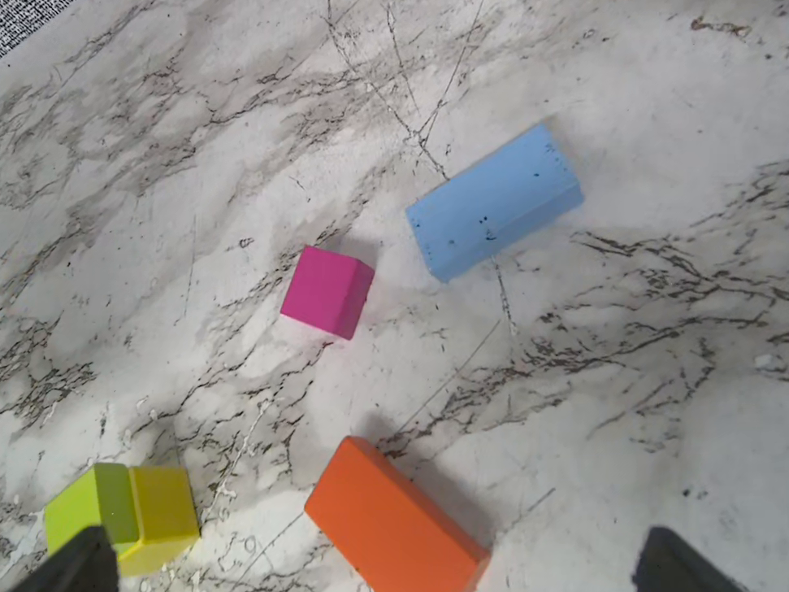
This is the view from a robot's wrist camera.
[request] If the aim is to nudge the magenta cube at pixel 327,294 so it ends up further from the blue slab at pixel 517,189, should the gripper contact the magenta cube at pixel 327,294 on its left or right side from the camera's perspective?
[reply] right
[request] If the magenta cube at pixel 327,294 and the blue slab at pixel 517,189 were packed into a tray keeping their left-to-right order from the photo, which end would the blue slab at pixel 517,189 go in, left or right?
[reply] right
